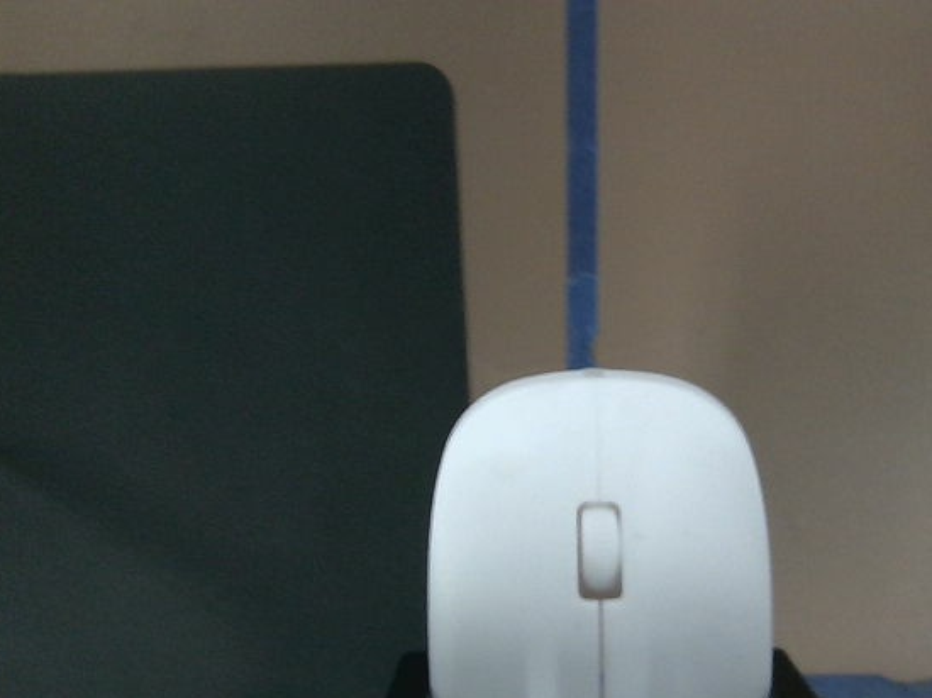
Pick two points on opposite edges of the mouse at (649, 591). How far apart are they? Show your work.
Physical size ≈ 5.7 cm
Endpoints: (429, 591), (770, 591)
Size in the image = 770 - 429 = 341 px
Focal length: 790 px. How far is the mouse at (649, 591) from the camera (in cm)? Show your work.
Depth = focal length × physical size / size in the image = 790 × 5.7 / 341 = 13.2 cm
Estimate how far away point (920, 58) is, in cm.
24.9
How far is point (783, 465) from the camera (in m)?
0.259
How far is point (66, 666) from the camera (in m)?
0.256
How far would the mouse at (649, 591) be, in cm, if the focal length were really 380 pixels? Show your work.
Depth = focal length × physical size / size in the image = 380 × 5.7 / 341 = 6.4 cm
